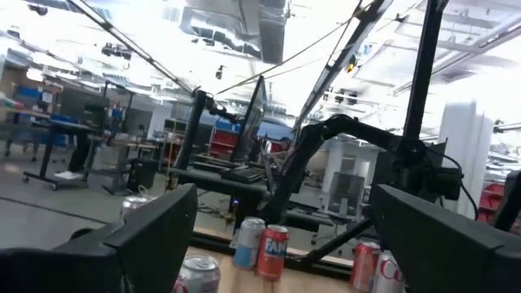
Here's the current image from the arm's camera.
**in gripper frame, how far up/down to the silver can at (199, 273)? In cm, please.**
22.2 cm down

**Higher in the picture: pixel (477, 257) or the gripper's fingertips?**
the gripper's fingertips

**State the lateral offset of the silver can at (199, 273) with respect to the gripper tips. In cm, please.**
9.5 cm left

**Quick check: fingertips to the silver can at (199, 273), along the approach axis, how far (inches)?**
7.0 in

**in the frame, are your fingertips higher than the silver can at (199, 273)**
yes

